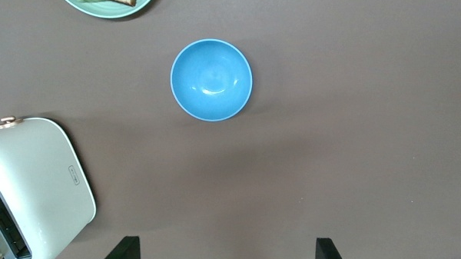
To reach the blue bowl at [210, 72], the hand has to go left.
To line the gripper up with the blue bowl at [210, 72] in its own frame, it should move 5.5 centimeters left and 13.3 centimeters up.
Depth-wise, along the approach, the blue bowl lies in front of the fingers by 36.8 centimeters.
